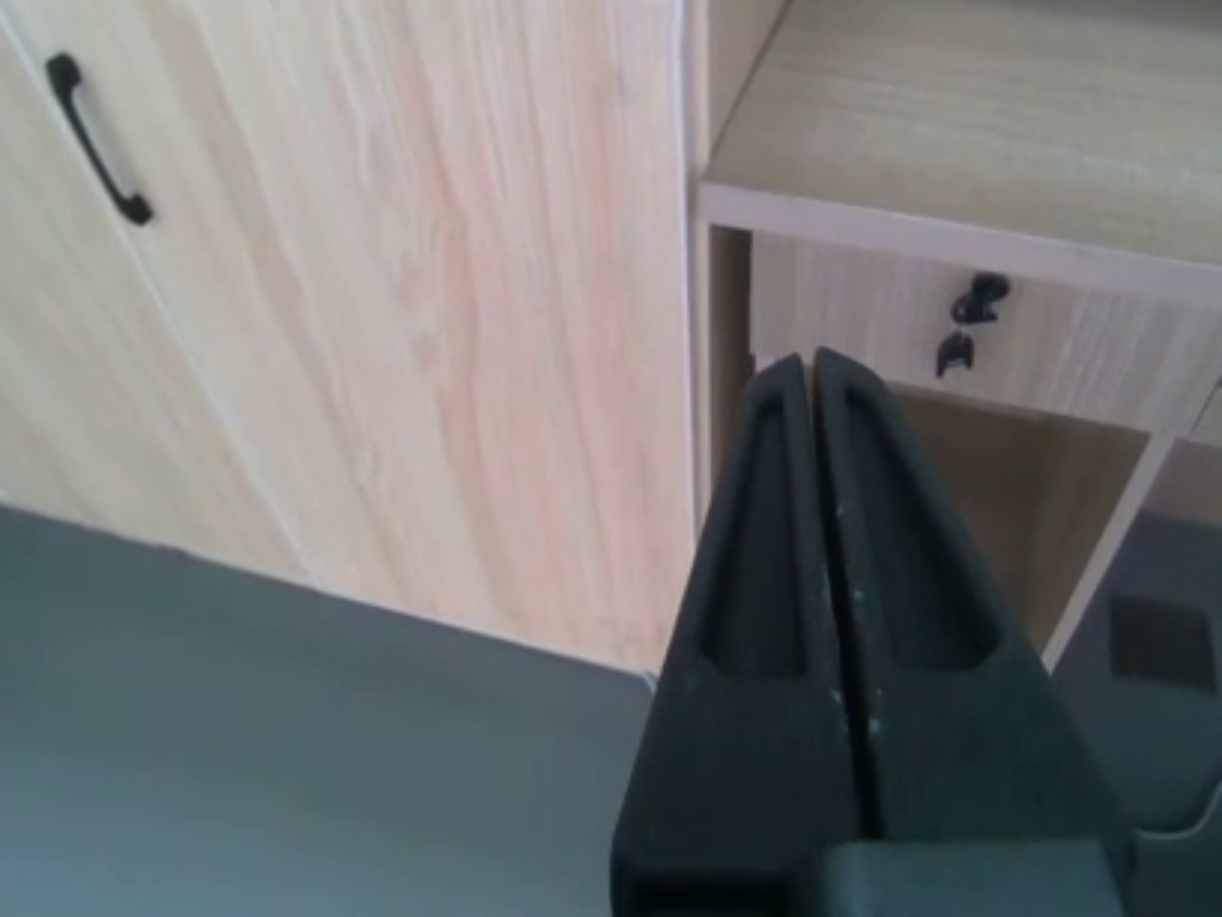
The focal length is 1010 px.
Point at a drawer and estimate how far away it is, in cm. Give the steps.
Pixel: (1106, 356)
Opposite edges: (755, 295), (1217, 377)
Apparent size = sqrt((1217 - 755)**2 + (377 - 295)**2) = 469 px
Actual size ~ 26.4 cm
Depth = focal length * actual size / apparent size = 1010 * 26.4 / 469 = 56.9 cm
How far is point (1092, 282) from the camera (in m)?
0.520
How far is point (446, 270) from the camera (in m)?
0.633
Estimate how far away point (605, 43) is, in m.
0.491
